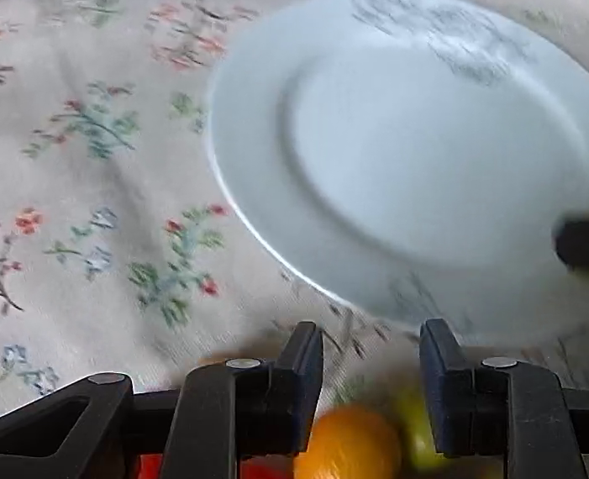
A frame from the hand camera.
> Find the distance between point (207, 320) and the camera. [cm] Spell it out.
Twenty-one centimetres
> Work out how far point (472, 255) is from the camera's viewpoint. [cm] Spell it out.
Twenty-three centimetres
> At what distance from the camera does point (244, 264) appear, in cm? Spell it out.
Twenty-three centimetres
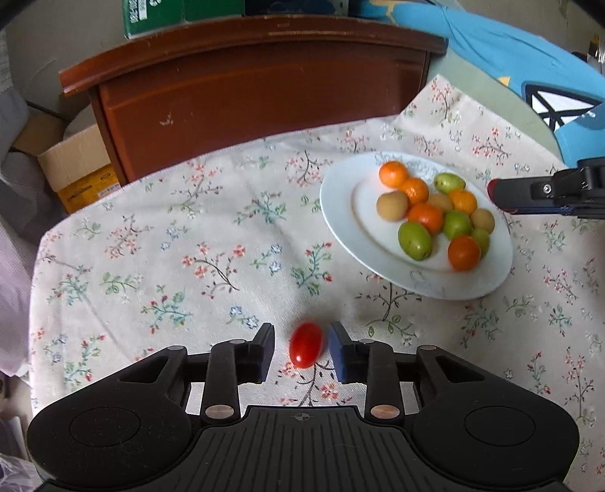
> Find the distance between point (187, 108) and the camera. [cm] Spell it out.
Twenty-four centimetres
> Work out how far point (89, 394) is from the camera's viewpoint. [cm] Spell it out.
Five centimetres
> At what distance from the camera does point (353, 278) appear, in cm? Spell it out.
Twenty-two centimetres
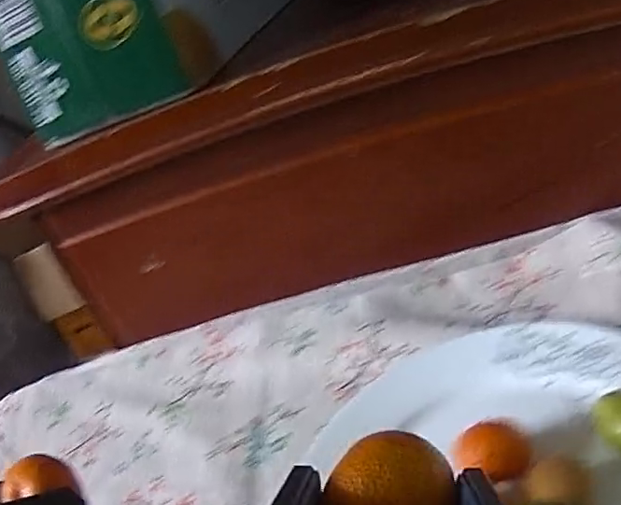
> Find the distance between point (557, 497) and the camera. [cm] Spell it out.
Twenty-five centimetres
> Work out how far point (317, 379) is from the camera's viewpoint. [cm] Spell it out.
Forty centimetres
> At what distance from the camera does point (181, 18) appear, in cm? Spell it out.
Thirty-seven centimetres
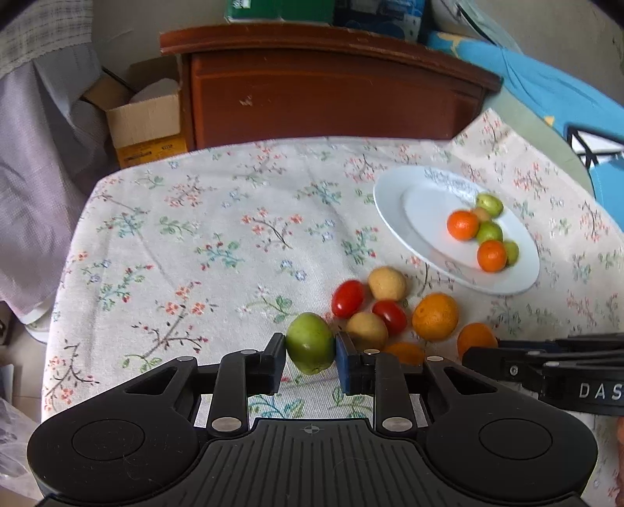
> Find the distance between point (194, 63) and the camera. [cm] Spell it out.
Twenty-four centimetres
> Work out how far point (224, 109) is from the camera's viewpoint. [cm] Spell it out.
Twenty-nine centimetres
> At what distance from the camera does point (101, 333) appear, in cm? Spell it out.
Sixteen centimetres
